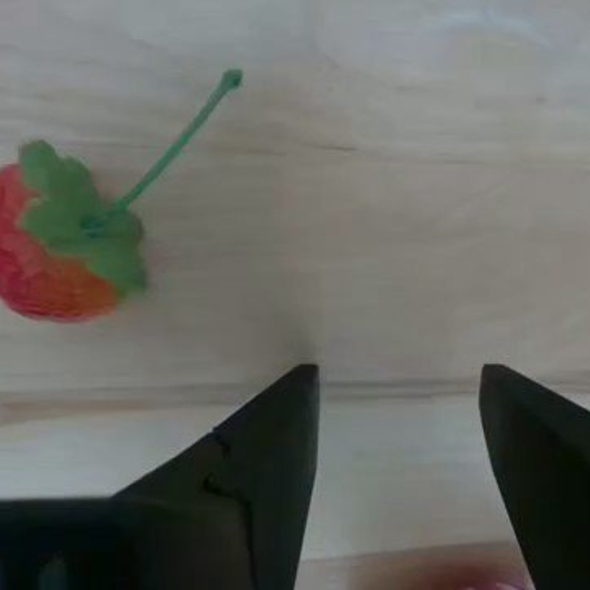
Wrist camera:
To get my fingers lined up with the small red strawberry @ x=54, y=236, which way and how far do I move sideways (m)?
Estimate: 0.062 m left.
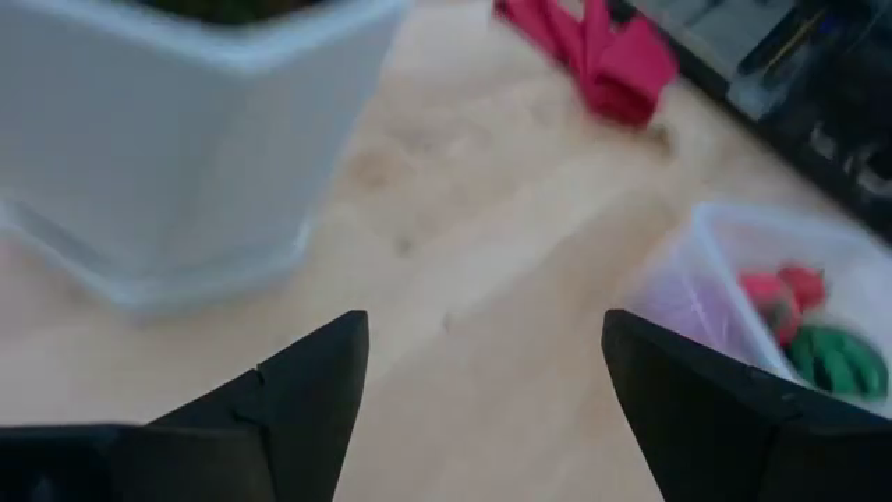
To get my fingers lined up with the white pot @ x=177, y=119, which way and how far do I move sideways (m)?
Estimate: 0.081 m left.
